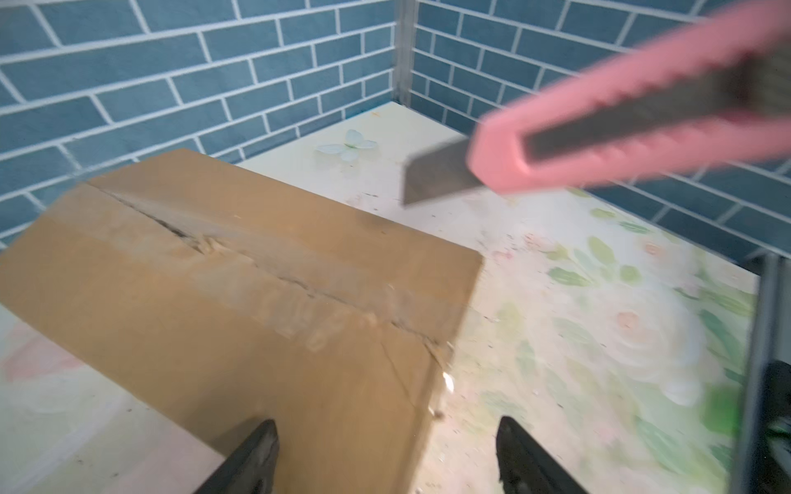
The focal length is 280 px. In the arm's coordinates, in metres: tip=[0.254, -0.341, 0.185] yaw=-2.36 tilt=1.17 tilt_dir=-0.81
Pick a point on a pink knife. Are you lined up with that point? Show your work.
Pink knife: pixel (642, 115)
Spot straight below the gripper: (382, 432)
Offset right in the image ~ 0.056 m
Offset up in the image ~ 0.045 m
Image right, in the arm's axes = (cos(yaw), sin(yaw)) = (cos(-2.36), sin(-2.36)) = (-0.710, -0.704)
Image up, in the arm's axes = (-sin(yaw), cos(yaw)) = (0.704, -0.710)
Move = offset right * image right + offset up * image up = 0.056 * (-0.710, -0.704) + 0.045 * (0.704, -0.710) = (-0.008, -0.071) m
Goal = tip + move = (0.254, -0.341) + (-0.008, -0.071) = (0.246, -0.412) m
Length of the move = sqrt((-0.008)**2 + (-0.071)**2) = 0.071 m
Lined up (within 0.02 m)? 0.071 >= 0.02, so no
